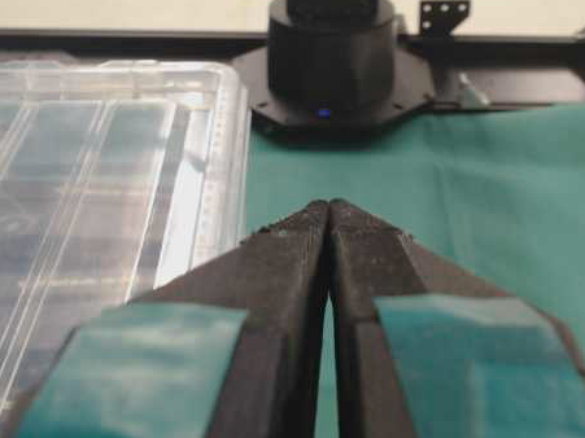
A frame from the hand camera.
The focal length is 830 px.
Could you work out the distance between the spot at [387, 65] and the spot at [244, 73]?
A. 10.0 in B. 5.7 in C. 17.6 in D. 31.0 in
B
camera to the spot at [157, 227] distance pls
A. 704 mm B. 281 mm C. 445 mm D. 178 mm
C
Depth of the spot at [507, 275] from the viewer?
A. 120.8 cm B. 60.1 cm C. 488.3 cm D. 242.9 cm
B
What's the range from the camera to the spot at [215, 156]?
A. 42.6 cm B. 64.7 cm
A
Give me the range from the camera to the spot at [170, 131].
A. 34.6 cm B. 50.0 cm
B
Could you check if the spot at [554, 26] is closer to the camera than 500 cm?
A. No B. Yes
B
